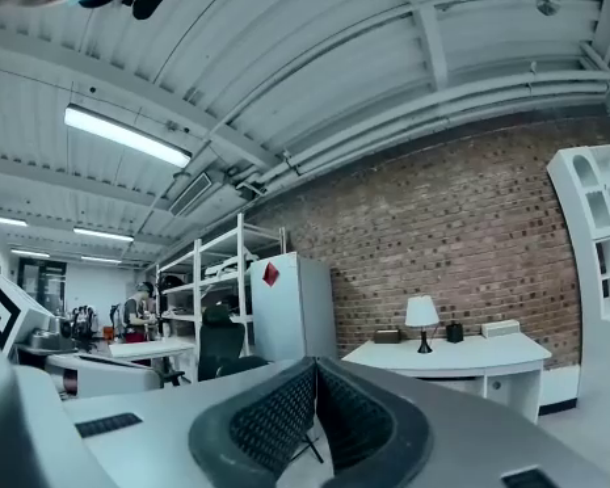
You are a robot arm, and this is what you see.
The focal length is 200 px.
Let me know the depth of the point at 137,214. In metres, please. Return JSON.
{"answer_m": 3.25}
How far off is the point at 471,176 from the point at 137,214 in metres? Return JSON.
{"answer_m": 5.04}
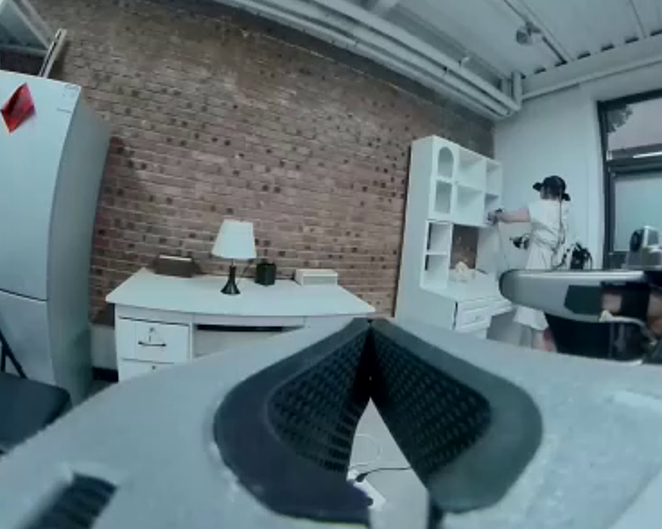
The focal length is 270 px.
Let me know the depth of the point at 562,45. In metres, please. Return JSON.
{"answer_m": 1.33}
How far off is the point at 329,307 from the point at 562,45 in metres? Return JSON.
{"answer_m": 2.88}
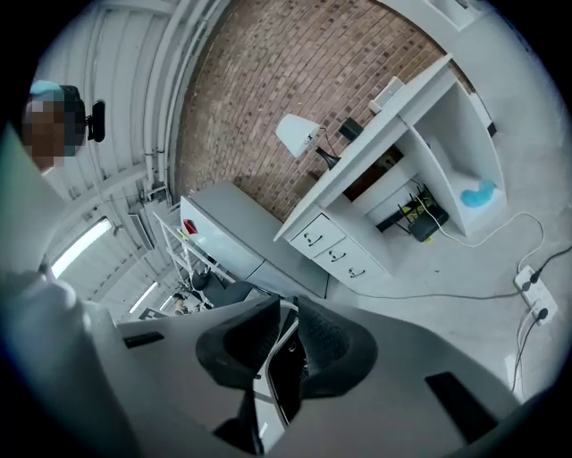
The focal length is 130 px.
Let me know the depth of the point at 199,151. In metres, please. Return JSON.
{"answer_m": 1.29}
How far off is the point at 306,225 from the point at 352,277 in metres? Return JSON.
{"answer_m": 0.50}
